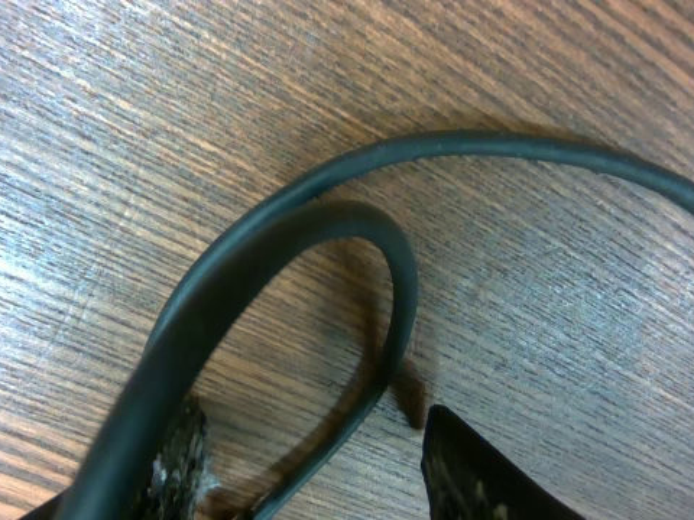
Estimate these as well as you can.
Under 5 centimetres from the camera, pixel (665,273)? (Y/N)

N

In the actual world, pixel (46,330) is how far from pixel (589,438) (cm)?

~11.8 centimetres

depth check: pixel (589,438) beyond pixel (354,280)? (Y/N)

Y

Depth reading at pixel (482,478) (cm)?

~6.5 centimetres

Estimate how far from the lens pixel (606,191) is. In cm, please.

~8.9 centimetres

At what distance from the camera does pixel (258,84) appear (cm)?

~7.5 centimetres

